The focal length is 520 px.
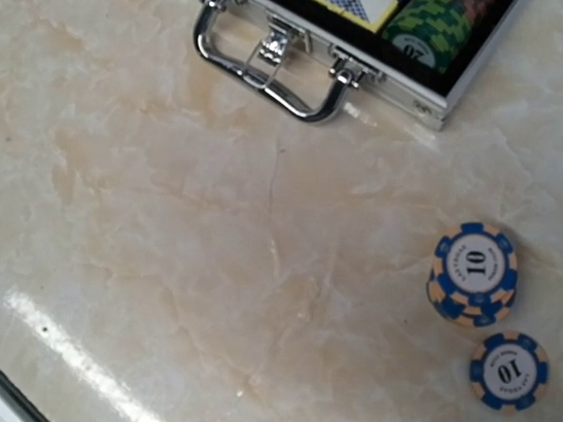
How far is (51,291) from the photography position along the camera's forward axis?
286 millimetres

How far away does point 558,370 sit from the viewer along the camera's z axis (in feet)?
0.807

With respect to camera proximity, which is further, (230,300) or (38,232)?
(38,232)

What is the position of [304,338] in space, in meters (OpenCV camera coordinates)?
(0.012, 0.065, 0.265)

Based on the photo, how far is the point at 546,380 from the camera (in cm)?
24.3

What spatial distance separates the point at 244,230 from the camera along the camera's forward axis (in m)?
0.284

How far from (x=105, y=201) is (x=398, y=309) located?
0.175m

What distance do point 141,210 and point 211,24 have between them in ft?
0.391

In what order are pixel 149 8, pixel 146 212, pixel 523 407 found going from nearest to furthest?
pixel 523 407
pixel 146 212
pixel 149 8

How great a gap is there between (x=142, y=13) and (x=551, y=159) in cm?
27.1

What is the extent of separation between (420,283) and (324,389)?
2.87 inches

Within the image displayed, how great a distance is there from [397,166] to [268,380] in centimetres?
13.3

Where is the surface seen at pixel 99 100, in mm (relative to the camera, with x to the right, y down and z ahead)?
(-115, -70, 317)

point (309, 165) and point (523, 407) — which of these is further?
point (309, 165)

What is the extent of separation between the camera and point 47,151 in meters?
0.311

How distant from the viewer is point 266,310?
0.271m

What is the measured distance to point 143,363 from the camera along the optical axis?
10.61 inches

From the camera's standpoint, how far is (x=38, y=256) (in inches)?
11.51

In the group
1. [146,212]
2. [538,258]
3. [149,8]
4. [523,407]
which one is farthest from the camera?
[149,8]

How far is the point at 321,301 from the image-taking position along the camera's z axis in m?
0.269

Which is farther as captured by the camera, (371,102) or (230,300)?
(371,102)

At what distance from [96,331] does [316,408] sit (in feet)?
0.413

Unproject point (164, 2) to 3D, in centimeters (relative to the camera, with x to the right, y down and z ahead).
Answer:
(-7.8, -14.0, 33.3)
